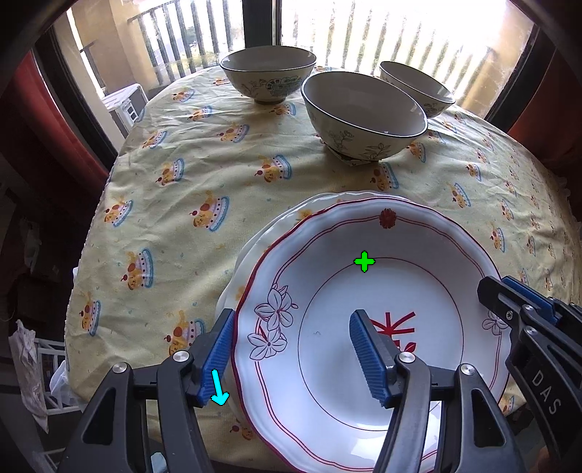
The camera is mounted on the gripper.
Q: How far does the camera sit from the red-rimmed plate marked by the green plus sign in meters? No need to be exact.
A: 0.14 m
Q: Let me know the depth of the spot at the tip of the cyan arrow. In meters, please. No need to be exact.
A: 0.14 m
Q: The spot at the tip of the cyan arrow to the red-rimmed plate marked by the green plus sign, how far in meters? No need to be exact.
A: 0.15 m
